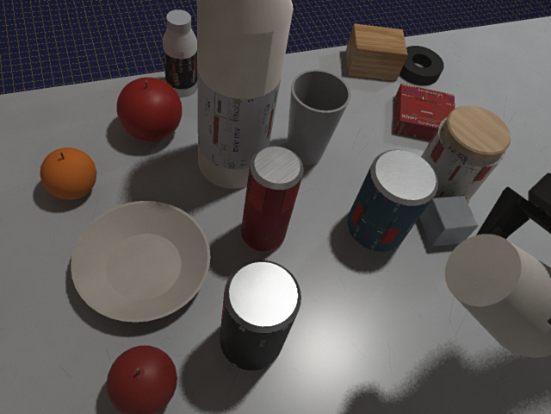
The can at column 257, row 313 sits 0.404 m from the camera.
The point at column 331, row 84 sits 0.601 m from the camera.
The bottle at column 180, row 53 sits 0.630 m from the camera.
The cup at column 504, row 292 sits 0.284 m from the camera.
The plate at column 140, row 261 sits 0.543 m from the camera.
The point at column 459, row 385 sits 0.517 m from the camera.
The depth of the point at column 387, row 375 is 0.513 m.
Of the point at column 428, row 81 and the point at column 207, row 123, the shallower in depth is the point at column 207, row 123.
